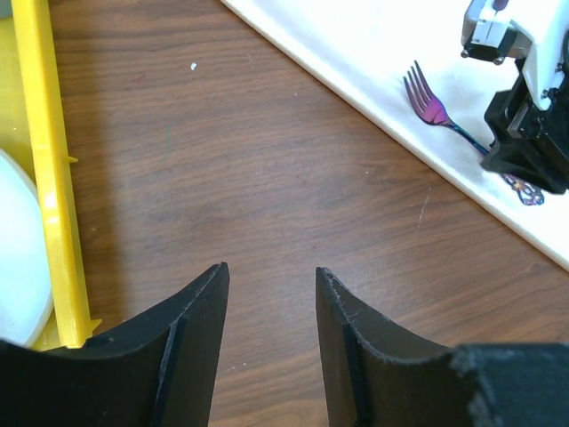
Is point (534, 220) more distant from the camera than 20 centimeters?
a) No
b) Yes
b
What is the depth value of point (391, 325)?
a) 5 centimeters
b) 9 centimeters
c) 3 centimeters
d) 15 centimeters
b
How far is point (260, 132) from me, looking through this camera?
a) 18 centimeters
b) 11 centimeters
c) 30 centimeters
c
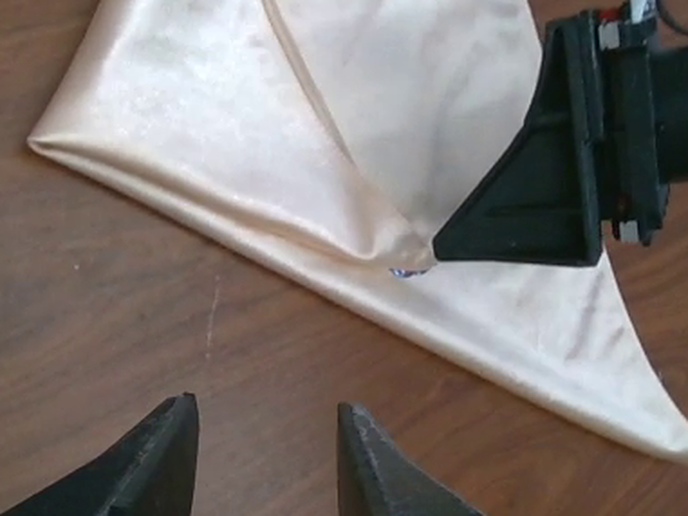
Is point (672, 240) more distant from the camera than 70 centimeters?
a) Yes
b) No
b
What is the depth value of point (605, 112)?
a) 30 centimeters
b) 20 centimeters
a
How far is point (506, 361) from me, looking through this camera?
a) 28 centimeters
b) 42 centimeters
b
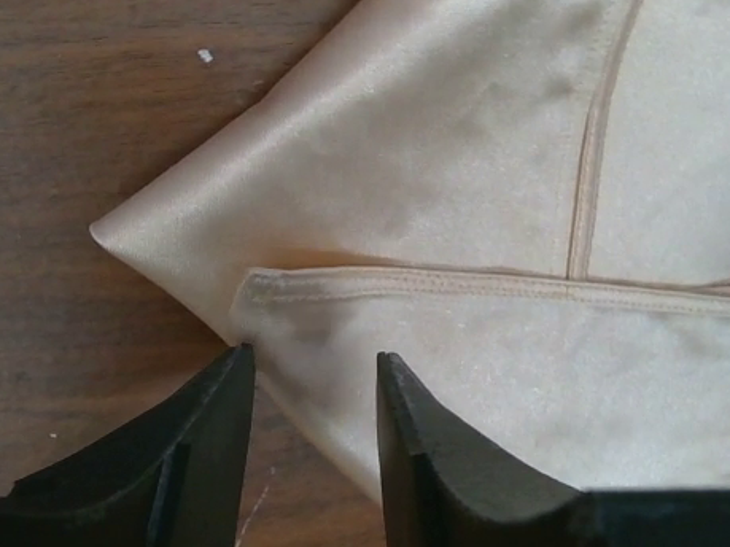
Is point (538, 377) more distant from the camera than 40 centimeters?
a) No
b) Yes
a
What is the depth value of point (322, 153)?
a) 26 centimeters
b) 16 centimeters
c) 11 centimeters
b
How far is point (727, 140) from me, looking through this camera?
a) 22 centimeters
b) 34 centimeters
a
